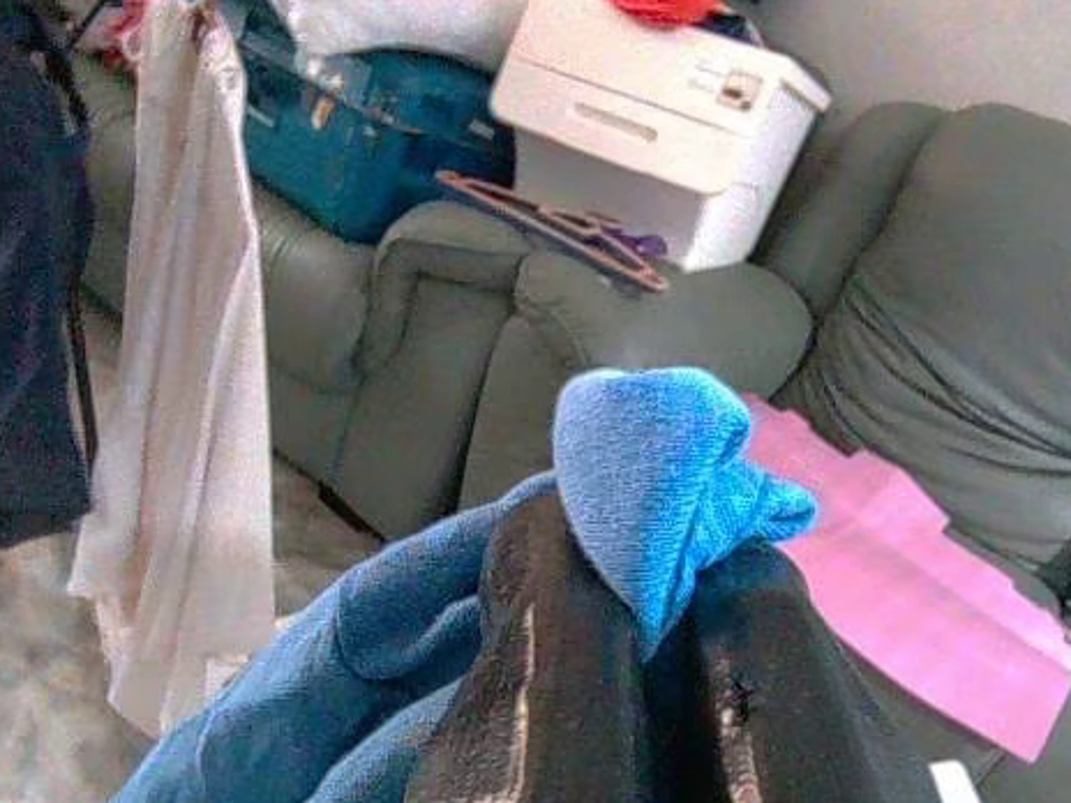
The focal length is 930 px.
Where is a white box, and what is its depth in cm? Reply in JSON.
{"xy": [658, 114], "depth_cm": 115.1}
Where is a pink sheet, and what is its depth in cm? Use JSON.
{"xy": [915, 589], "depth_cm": 103.8}
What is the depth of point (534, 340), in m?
1.116
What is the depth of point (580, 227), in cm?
116.8
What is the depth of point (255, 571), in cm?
79.8
